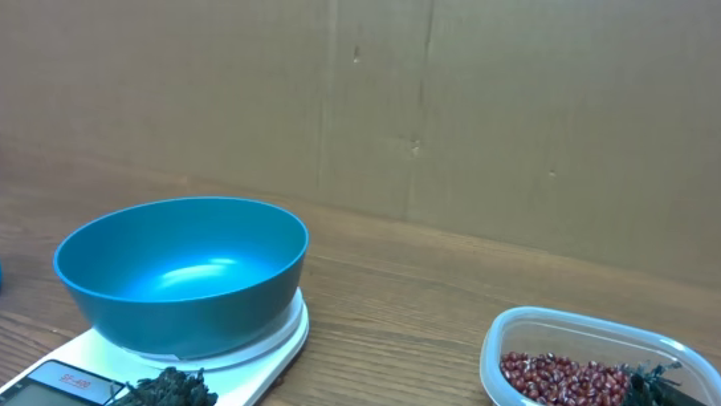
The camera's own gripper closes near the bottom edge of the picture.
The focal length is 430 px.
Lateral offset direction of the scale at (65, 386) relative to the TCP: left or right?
left
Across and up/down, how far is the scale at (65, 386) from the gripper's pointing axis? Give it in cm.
23.7 to the left and 13.9 down
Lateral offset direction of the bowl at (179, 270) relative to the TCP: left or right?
left
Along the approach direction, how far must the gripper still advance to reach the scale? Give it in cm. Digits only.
14.5
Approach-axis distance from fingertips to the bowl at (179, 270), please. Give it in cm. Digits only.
26.1
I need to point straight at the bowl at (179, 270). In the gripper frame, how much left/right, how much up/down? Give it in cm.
21.3 to the left and 11.4 down
